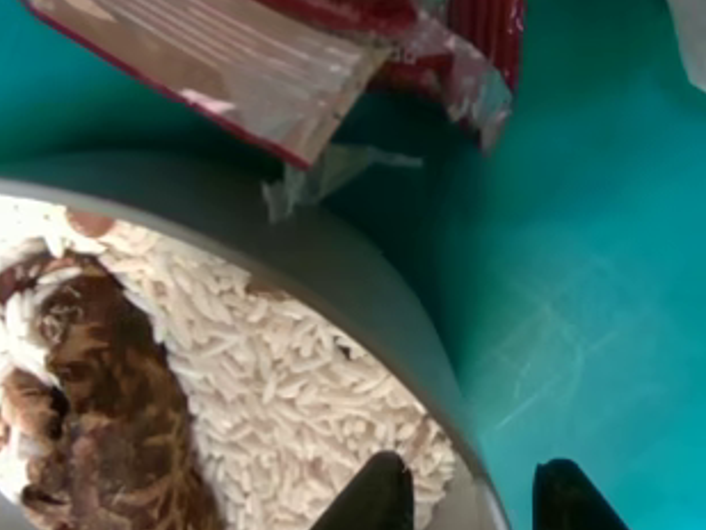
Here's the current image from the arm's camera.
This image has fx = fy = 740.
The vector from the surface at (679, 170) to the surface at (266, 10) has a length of 7.8 centimeters.
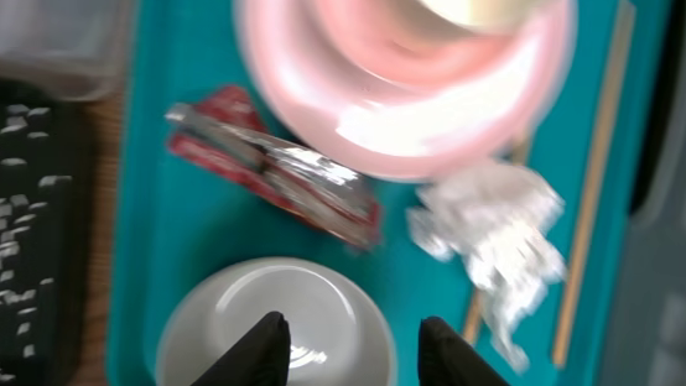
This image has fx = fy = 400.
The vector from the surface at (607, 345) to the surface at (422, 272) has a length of 12.8 centimeters.
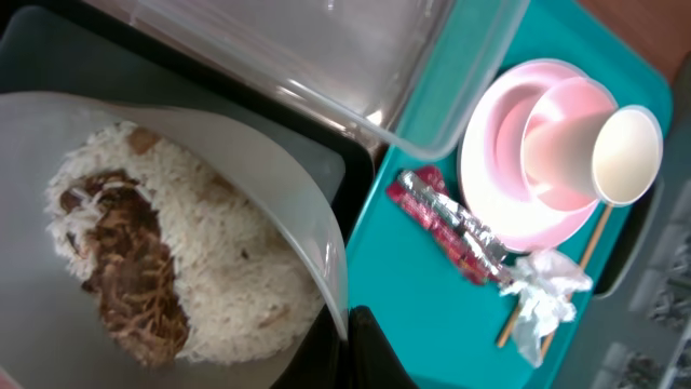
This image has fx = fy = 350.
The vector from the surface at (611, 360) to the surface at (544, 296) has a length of 10.0 centimeters.
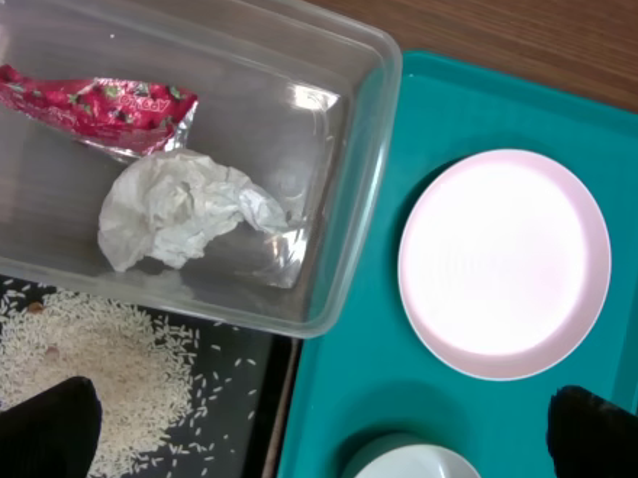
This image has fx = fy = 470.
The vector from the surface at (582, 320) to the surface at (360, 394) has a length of 19.8 centimeters.
